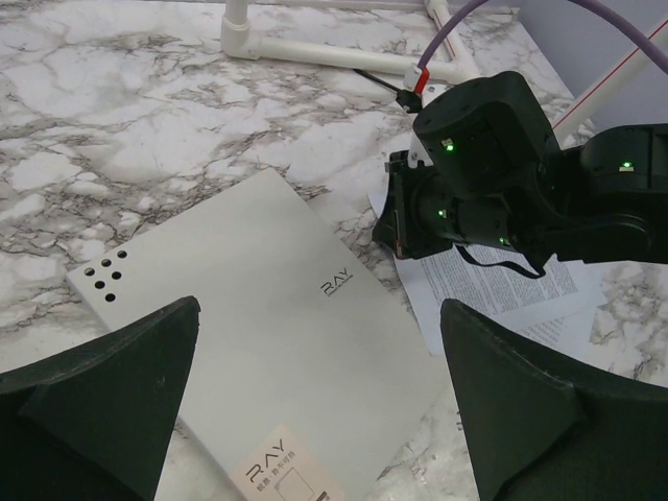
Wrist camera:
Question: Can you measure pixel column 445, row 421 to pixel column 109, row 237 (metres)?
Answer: As the crow flies, pixel column 445, row 421 to pixel column 109, row 237 is 0.374 m.

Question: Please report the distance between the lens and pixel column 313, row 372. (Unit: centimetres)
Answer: From the viewpoint of this photo, pixel column 313, row 372 is 38.7 cm away.

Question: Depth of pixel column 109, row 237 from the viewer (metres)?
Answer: The depth of pixel column 109, row 237 is 0.385 m.

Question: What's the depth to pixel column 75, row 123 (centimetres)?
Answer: Along the camera's viewing axis, pixel column 75, row 123 is 42.4 cm out.

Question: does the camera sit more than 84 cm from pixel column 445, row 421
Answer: no

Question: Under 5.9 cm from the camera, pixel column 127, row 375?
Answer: no

